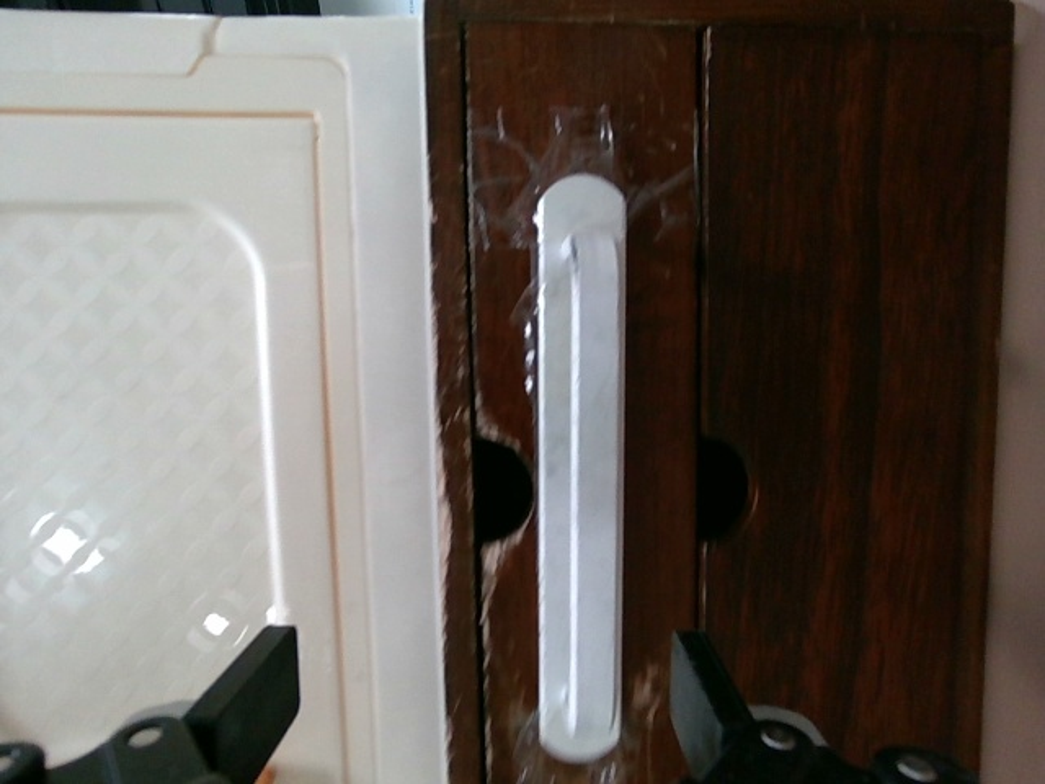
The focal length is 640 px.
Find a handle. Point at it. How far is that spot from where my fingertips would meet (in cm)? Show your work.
Where the fingertips would meet: pixel (480, 604), depth ≈ 16.3 cm
Handle: pixel (580, 474), depth ≈ 21.8 cm
Ahead = object depth - fingertip depth = 21.8 - 16.3 = 5.5 cm
Right of the fingertips ≈ 3.0 cm
Down from the fingertips ≈ -2.7 cm
Straight-line distance = √(ahead² + right² + down²) = √(5.5² + 3.0² + (-2.7)²) = 6.8 cm
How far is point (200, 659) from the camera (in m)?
0.246
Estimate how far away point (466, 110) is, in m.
0.214
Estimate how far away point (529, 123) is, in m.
0.213
